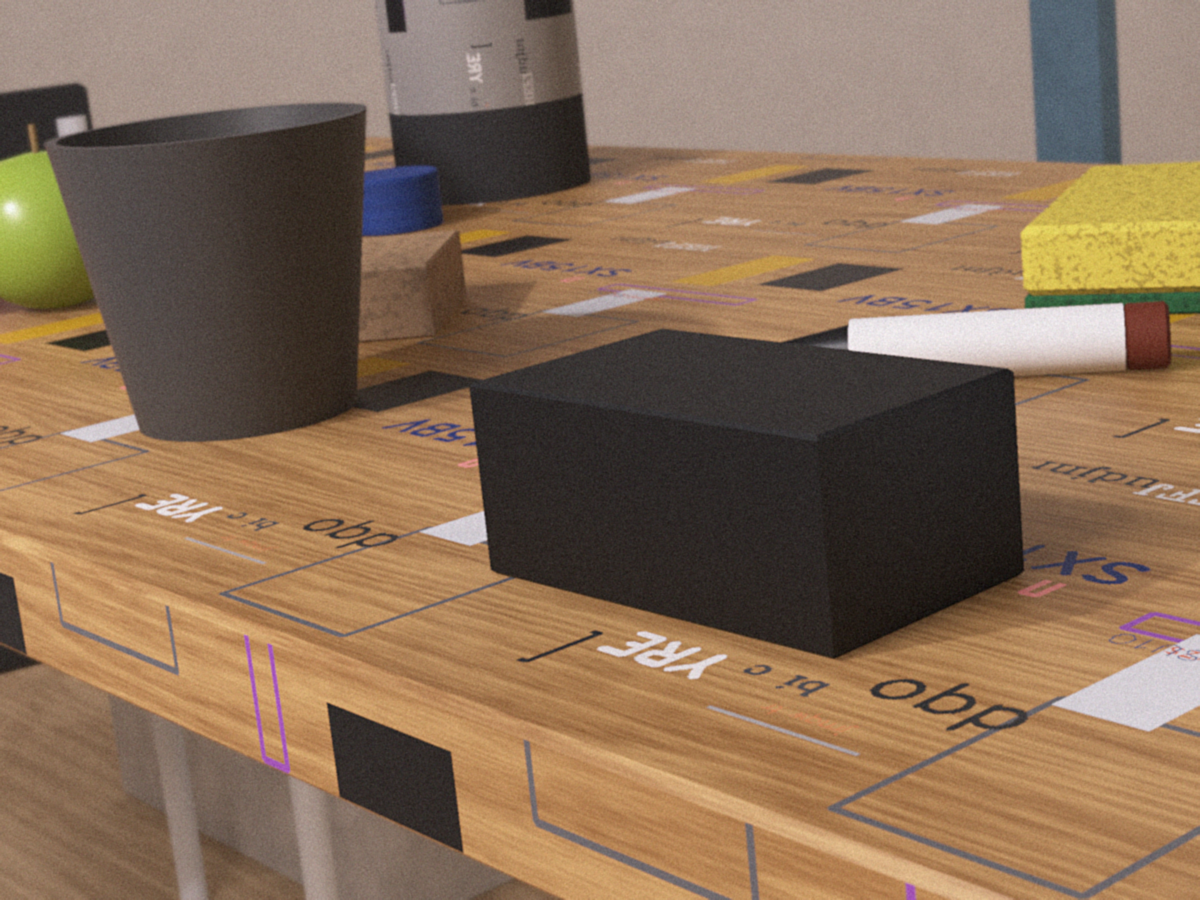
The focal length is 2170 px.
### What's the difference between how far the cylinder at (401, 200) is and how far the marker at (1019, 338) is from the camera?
~34.6 cm.

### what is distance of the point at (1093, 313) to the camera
~52.9 cm.

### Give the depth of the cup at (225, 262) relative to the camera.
~53.9 cm.

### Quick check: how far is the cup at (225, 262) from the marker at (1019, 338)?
~19.7 cm.

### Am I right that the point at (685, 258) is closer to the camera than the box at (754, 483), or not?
No.

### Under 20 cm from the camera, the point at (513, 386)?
No.

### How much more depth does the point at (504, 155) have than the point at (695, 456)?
~56.8 cm.

